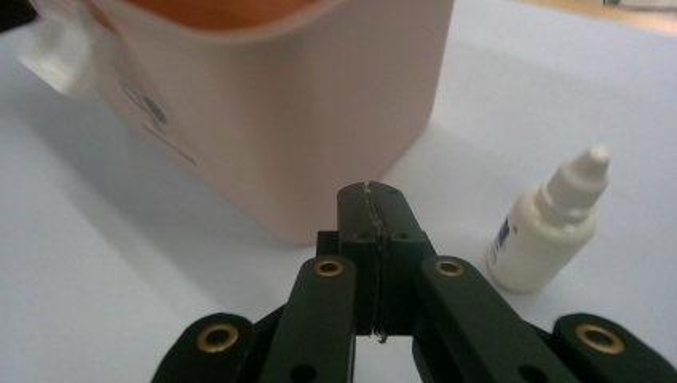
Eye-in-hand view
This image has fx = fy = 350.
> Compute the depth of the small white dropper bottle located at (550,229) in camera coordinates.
The distance between the lens and the small white dropper bottle located at (550,229) is 13.7cm.
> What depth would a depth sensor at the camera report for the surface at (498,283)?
The surface at (498,283) appears at a camera distance of 17.8cm.
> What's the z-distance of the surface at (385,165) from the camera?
The depth of the surface at (385,165) is 22.1cm.
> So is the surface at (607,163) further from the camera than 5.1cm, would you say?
Yes.
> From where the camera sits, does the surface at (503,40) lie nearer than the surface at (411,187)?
No.
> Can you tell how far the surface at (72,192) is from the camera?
From the viewpoint of this photo, the surface at (72,192) is 23.9cm away.
